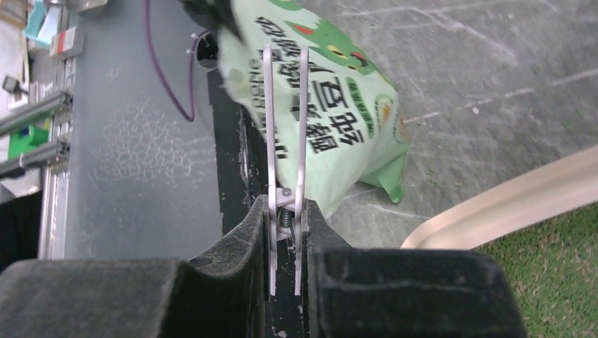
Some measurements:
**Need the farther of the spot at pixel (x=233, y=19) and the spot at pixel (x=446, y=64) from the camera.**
spot at pixel (x=446, y=64)

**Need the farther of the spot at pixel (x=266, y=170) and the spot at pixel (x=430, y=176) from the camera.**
spot at pixel (x=266, y=170)

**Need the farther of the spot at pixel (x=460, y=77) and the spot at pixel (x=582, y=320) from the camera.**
spot at pixel (x=460, y=77)

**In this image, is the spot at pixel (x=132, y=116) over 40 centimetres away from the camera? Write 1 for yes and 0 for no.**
1

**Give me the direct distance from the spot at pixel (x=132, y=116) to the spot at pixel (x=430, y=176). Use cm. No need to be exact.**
55

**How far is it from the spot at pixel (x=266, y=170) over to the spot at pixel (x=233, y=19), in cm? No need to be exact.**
29

